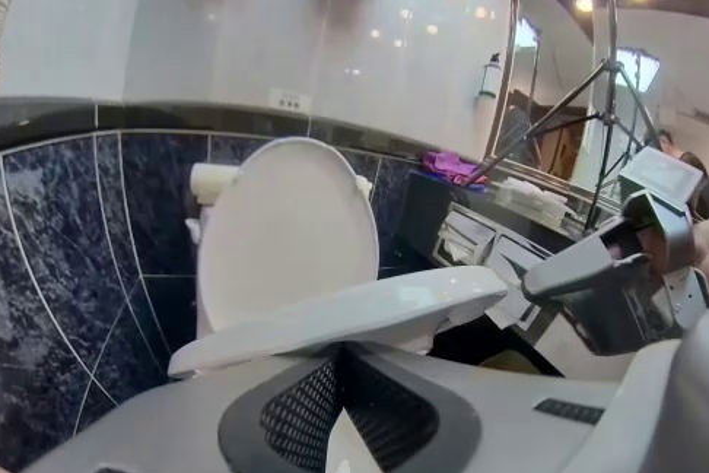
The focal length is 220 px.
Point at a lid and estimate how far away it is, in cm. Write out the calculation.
Position in the image: (291, 234)
Edge pixels: (200, 251), (365, 196)
Size in pixels = √((365 - 200)² + (251 - 196)²) = 174 px
Physical size ≈ 31.7 cm
Depth = focal length × physical size / size in pixels = 220 × 31.7 / 174 = 40.1 cm
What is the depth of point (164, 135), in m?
0.410
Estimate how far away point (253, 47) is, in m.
0.397
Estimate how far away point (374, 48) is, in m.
0.481
